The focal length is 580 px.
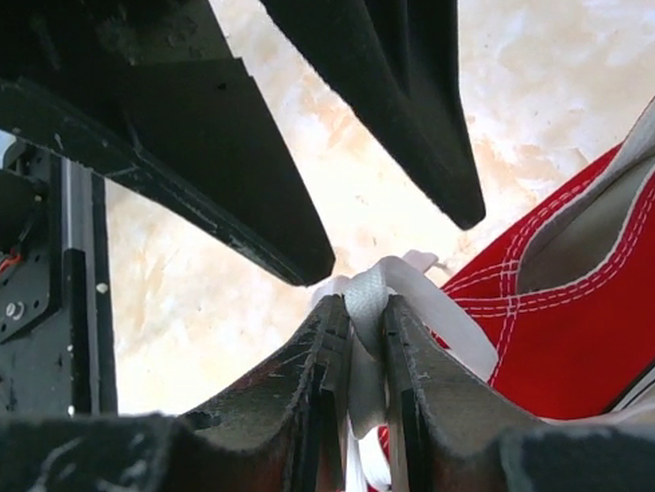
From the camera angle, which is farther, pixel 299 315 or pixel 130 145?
pixel 299 315

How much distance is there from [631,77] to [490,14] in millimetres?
87

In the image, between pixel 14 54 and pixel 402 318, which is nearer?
pixel 14 54

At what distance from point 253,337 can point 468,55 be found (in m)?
0.189

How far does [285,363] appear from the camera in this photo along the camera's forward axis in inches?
3.89

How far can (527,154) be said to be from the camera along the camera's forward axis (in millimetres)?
257

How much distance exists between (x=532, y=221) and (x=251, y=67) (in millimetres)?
274

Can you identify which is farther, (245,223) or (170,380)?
(170,380)

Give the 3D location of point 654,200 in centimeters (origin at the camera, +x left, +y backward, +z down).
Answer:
(-9.7, -16.3, -1.3)

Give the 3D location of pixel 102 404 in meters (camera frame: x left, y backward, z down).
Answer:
(0.145, -0.391, 0.102)

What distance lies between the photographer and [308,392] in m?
0.088

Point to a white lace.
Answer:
(422,294)

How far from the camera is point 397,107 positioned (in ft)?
0.333

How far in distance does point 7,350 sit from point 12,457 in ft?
1.580

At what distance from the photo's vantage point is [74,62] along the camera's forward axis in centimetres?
10.5

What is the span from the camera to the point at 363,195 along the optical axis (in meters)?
0.307

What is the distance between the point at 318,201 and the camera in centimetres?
32.5

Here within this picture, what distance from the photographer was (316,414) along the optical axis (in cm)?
8.6
